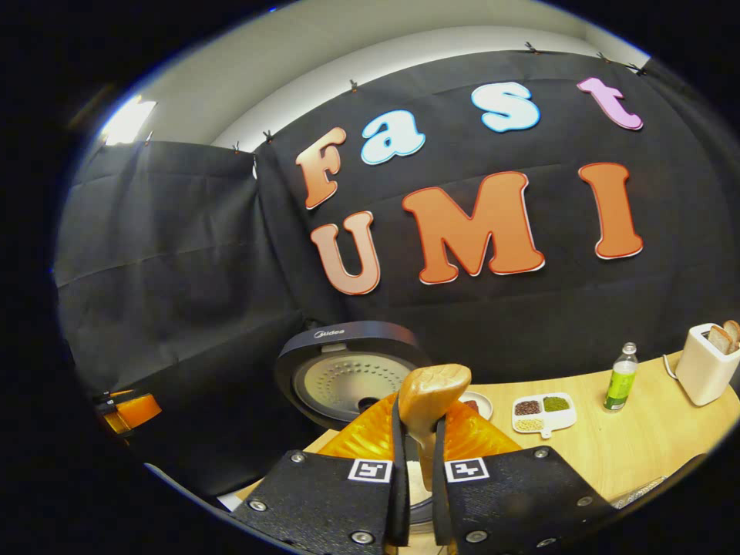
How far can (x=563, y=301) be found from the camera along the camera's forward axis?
0.509 meters

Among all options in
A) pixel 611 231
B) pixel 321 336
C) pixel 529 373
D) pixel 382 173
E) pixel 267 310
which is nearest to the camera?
pixel 321 336

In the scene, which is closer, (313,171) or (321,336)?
(321,336)

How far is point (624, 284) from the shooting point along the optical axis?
1.276 ft

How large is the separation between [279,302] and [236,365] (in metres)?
0.455

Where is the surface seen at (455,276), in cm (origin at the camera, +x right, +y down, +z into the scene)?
(24.5, -0.4, 68.0)

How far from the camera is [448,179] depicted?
63.3cm

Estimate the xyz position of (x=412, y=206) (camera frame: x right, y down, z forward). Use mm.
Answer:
(123, -246, 708)

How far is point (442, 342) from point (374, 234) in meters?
0.461

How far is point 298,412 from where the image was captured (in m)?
1.120

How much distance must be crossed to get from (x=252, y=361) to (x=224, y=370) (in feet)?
0.532

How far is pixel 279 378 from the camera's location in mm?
287

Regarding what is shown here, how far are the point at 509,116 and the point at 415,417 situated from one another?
0.811m

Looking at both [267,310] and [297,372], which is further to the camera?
[267,310]

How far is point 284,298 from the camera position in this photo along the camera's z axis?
1240 millimetres

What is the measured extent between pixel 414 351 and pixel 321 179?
0.869 meters

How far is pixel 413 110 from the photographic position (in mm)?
639

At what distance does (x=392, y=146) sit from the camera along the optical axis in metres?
0.707

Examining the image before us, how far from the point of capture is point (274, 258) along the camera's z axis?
122.5 cm

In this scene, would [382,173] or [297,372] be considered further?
[382,173]

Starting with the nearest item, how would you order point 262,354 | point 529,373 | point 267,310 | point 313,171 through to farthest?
point 529,373
point 313,171
point 262,354
point 267,310

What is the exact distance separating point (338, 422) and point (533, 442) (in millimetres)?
415

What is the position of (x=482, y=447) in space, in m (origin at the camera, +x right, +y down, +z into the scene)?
(0.041, 0.078, 0.068)
